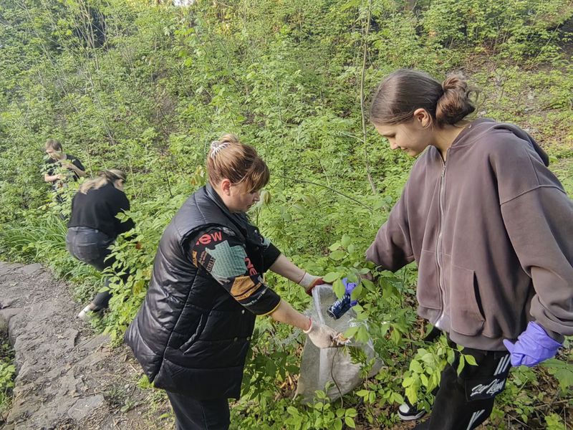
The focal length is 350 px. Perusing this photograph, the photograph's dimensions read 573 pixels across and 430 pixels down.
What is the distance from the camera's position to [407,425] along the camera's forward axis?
225 cm

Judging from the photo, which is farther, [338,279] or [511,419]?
[511,419]

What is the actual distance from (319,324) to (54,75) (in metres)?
10.8

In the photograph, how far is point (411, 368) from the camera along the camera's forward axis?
126 centimetres

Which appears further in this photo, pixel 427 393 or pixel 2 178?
pixel 2 178

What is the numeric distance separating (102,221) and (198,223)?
2.75 meters

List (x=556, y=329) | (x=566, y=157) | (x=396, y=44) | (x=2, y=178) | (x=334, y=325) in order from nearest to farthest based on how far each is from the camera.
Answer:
(x=556, y=329) < (x=334, y=325) < (x=566, y=157) < (x=396, y=44) < (x=2, y=178)

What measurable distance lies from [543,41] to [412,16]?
3294 mm

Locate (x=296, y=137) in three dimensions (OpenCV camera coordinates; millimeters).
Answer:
(96, -713, 3211)

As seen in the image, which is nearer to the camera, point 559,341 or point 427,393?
point 559,341

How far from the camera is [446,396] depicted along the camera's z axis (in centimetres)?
167

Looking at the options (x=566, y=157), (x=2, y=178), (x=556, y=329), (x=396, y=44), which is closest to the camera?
(x=556, y=329)

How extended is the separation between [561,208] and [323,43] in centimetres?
825

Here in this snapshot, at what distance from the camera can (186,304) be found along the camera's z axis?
62.7 inches

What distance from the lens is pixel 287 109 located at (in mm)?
4113

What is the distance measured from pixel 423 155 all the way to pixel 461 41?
960cm

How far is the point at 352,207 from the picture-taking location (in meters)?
2.76

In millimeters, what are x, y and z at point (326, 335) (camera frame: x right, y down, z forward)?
(207, 618, 1775)

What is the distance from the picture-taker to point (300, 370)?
84.4 inches

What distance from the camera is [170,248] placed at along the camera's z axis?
1.56 m

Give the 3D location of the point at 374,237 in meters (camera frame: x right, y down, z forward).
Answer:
(0.61, 0.16, 2.43)

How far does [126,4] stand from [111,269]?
9607 millimetres

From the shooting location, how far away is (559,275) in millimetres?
1152
